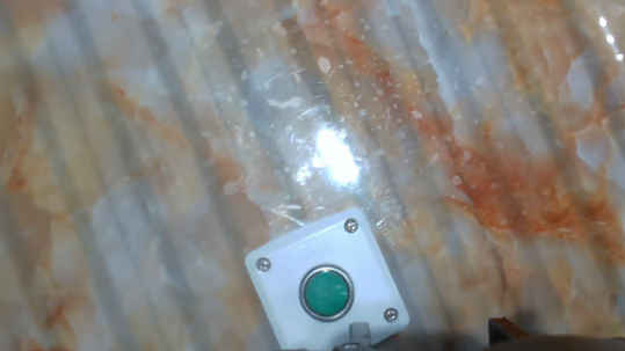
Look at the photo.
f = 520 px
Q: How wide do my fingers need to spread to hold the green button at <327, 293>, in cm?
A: 2.4 cm
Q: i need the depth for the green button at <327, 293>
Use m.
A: 0.272 m
